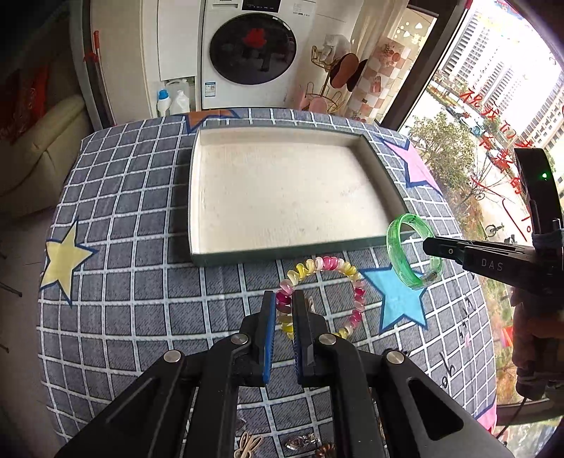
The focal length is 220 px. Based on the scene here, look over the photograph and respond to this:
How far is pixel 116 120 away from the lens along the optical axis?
72.6 centimetres

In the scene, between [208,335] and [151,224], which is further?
[151,224]

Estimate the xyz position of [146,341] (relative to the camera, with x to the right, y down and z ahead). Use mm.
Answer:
(-143, 104, 174)

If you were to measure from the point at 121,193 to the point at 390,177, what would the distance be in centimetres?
41.0

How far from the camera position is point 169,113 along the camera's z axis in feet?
3.228

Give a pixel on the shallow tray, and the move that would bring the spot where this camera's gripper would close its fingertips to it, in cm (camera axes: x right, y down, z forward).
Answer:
(267, 254), offset (-1.7, -2.0, 9.6)

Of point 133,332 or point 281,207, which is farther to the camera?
point 281,207

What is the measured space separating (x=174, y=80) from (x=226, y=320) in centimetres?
144.2

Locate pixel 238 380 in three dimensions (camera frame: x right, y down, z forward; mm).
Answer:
(-16, 48, 63)

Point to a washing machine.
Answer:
[253, 49]

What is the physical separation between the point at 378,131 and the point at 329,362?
522 millimetres

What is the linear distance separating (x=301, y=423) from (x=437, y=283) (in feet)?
0.907

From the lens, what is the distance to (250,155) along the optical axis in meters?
0.312

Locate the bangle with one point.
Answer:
(398, 254)

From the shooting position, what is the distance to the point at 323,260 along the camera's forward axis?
0.140 meters

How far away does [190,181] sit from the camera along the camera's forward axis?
235 mm

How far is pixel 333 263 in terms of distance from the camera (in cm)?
13.9

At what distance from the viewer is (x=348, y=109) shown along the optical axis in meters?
0.968

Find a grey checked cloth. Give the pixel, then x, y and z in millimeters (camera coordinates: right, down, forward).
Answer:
(140, 282), at (-160, 46, 201)

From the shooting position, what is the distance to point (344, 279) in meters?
0.251

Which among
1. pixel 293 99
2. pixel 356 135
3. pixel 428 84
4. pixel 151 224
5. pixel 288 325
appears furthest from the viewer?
pixel 293 99
